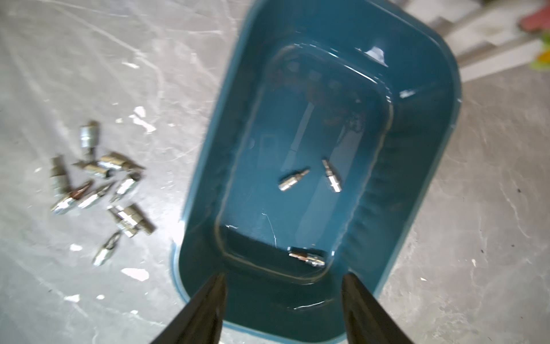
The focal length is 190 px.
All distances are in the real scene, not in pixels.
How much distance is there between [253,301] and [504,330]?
351 mm

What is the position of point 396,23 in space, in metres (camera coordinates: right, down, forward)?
(0.079, -0.096, 0.133)

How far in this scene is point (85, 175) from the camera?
0.192 meters

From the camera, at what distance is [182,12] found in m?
0.179

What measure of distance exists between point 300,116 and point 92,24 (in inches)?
8.08

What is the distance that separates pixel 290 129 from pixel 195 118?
0.095 metres

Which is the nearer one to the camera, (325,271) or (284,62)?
(284,62)

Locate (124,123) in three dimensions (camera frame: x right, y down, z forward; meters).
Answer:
(-0.153, -0.044, 0.188)

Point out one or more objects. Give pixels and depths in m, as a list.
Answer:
- storage box [416, 143]: 0.166 m

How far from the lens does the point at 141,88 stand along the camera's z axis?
185 millimetres

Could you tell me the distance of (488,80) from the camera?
0.693 feet

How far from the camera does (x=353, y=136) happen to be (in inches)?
8.01

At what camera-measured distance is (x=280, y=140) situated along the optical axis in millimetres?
199

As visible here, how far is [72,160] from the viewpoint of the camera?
189 millimetres

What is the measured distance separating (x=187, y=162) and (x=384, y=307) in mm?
284

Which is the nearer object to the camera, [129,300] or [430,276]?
[129,300]

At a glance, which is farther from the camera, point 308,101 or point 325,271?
point 325,271

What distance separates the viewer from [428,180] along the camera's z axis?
149 millimetres
